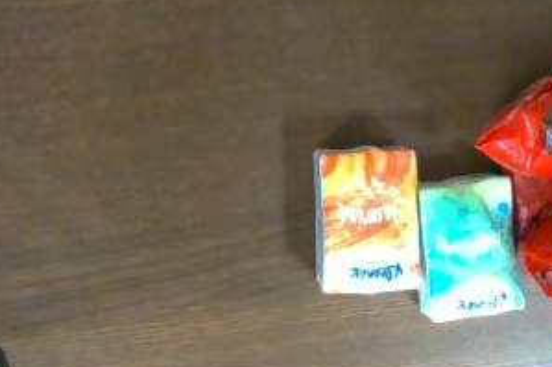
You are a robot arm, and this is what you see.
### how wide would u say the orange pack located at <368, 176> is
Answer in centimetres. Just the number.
5.2

